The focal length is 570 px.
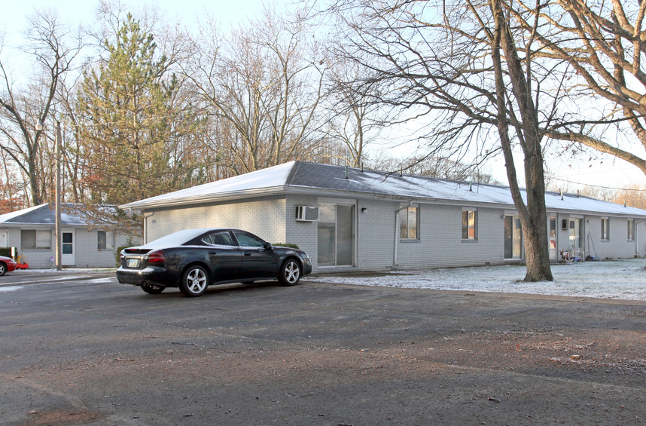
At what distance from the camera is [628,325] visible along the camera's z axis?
7821 mm

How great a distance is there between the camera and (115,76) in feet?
86.5

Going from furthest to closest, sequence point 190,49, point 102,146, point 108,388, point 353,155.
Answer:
point 353,155
point 190,49
point 102,146
point 108,388

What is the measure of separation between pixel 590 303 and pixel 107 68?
80.3 feet

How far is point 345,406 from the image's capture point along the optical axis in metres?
4.51

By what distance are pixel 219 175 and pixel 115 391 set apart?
36.0m

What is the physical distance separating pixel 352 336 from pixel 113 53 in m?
23.8

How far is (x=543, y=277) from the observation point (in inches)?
567

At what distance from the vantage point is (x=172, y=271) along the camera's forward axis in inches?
461

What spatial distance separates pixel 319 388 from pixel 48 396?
2.31 m

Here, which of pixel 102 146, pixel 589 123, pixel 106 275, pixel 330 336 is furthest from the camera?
pixel 102 146

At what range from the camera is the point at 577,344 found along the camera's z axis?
21.7ft

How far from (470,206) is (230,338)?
56.8ft

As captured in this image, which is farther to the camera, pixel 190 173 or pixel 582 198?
pixel 582 198

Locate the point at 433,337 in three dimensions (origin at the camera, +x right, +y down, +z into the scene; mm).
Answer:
(1380, 1556, 7230)

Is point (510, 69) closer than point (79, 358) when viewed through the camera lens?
No

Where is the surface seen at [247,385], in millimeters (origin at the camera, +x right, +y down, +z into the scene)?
(-680, 1544, 5133)

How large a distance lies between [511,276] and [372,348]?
1145cm

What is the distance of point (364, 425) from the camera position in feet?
13.3

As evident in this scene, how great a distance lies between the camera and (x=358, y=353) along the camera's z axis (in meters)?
6.40

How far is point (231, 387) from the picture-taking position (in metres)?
5.09

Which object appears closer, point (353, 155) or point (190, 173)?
point (190, 173)

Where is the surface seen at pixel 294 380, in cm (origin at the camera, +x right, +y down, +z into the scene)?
(-26, 154, 530)
